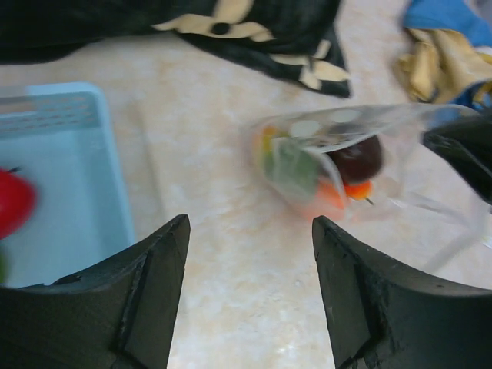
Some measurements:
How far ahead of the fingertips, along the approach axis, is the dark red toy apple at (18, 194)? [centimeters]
8.9
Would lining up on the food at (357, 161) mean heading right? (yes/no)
Yes.
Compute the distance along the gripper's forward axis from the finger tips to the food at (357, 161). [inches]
5.6
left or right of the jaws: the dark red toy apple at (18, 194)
left
